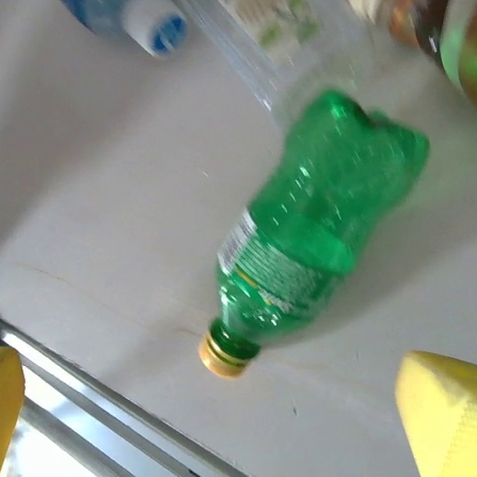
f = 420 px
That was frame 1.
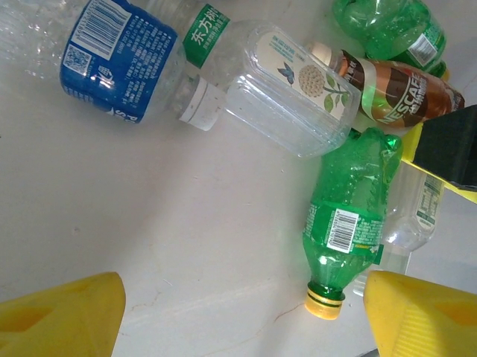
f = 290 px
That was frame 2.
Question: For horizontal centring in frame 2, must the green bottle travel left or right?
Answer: left

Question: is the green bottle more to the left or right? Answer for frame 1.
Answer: right

